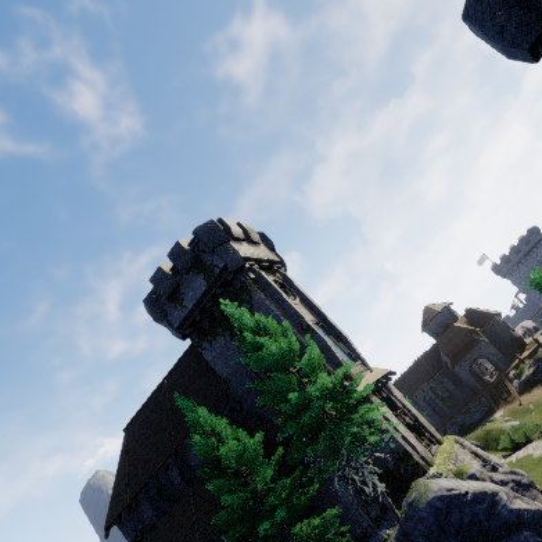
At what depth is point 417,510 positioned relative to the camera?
17.2m

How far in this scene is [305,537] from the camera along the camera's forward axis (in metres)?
18.1

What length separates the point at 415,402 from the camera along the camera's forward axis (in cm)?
6249

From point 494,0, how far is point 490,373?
66.5 meters

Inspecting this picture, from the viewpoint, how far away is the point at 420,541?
16899mm

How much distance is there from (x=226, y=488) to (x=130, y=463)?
672 inches

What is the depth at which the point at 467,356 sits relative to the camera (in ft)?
186

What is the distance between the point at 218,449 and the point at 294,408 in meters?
5.44

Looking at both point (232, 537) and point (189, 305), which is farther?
point (189, 305)

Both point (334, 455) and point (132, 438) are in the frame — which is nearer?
point (334, 455)

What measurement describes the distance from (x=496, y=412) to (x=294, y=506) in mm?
39987

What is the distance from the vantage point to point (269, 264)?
31933 millimetres

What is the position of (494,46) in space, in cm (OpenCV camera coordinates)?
(545, -542, 1058)

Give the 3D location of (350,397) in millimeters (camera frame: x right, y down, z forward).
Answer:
(3557, 5662, 19067)

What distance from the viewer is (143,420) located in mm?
35149

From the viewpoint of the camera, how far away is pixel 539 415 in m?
41.1

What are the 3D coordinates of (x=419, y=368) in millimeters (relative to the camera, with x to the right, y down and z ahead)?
(22449, 14750, 63521)

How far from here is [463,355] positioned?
5639 cm

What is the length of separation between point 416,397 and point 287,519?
4659 cm

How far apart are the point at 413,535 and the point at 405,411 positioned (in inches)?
417

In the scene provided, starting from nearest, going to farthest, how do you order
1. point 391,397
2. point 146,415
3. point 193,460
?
point 391,397 → point 193,460 → point 146,415

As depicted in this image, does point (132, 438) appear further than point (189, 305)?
Yes

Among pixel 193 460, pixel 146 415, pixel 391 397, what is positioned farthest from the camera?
pixel 146 415
